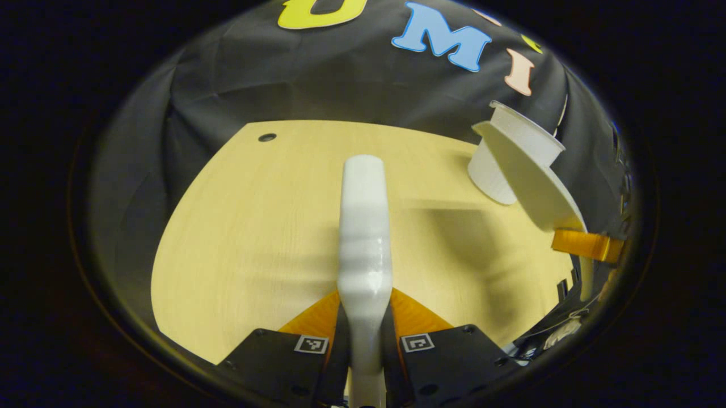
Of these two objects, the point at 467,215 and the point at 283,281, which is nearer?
the point at 283,281

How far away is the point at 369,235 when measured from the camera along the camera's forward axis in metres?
0.117

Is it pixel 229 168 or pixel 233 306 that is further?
pixel 229 168

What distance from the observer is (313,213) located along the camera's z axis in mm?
300

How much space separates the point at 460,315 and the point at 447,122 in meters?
0.722

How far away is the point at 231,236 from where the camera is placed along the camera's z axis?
0.798ft

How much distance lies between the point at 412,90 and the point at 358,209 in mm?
618

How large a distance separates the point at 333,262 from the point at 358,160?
0.170m

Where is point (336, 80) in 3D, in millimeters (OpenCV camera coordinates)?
(-84, -472, 456)

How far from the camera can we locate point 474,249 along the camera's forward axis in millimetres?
290

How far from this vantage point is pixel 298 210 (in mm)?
299

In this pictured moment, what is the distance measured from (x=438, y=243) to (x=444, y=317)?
144mm

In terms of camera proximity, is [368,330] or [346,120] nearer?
[368,330]

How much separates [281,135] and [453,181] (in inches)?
20.54

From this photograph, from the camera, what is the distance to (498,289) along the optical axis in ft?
0.755

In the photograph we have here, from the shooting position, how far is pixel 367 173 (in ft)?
0.463

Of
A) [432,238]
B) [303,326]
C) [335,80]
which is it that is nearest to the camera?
[303,326]

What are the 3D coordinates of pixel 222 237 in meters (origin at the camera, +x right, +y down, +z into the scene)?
(-0.239, 0.059, 0.238)

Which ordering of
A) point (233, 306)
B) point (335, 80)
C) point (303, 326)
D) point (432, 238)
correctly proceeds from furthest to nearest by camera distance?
point (335, 80), point (432, 238), point (233, 306), point (303, 326)

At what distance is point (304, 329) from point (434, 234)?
279 mm

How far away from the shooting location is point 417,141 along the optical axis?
560 millimetres

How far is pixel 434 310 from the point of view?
0.676ft

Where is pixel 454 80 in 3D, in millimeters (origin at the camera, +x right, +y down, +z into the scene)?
(333, -521, 439)
